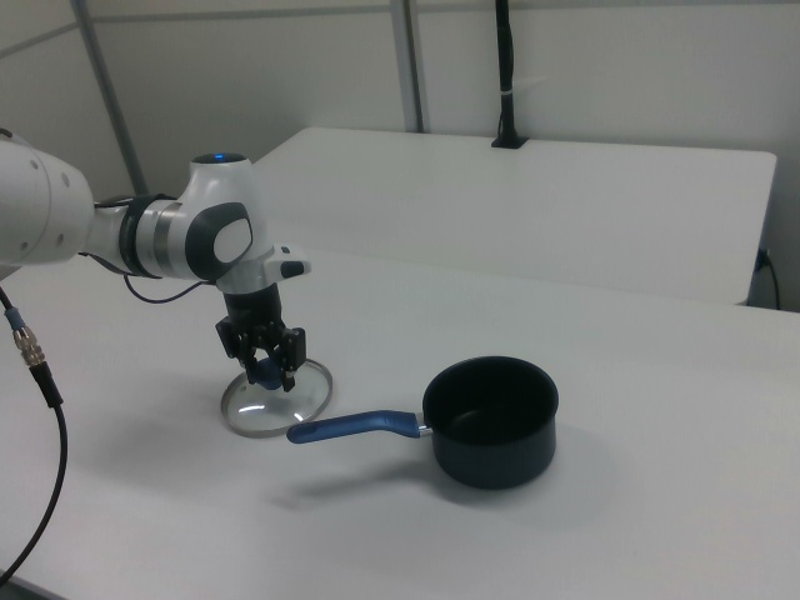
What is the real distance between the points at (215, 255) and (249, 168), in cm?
13.6
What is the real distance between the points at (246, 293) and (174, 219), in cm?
18.4
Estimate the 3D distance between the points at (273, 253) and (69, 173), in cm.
35.1
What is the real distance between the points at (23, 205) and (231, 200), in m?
0.316
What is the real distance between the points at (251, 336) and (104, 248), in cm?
25.4
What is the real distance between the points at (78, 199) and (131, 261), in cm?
22.8
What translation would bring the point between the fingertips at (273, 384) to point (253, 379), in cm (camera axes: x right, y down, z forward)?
-3.1, -0.7, 0.4
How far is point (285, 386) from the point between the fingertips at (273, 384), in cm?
3.6
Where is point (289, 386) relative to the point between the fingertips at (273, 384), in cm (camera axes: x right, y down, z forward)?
2.8, 0.1, -2.6
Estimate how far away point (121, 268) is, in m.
0.942
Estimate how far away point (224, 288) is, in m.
1.013
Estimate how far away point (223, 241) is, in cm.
90.5
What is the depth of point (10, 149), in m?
0.654
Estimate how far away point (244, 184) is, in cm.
95.4
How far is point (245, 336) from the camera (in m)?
1.078
